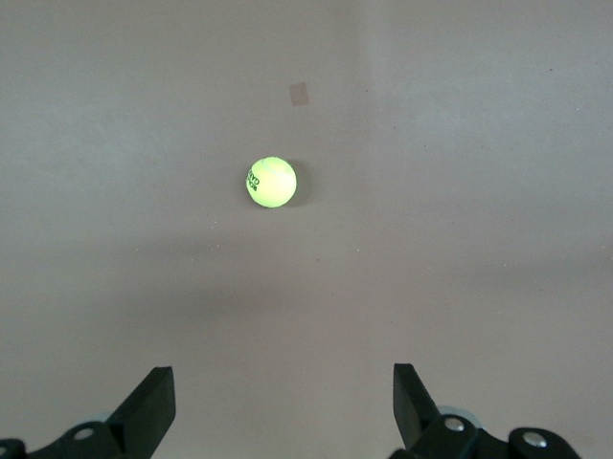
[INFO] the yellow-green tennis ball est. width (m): 0.065
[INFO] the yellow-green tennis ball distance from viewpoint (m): 0.482
